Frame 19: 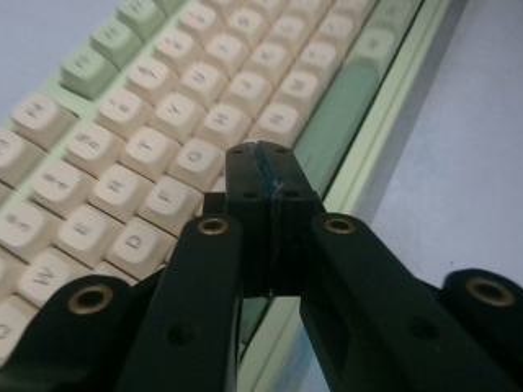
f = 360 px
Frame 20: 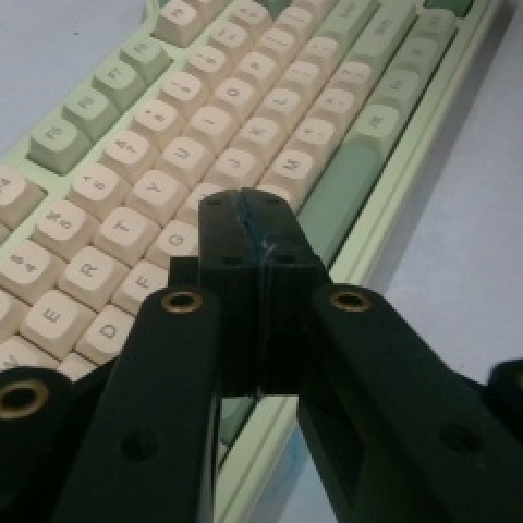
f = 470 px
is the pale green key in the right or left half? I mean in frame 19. left
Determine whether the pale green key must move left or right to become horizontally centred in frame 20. right
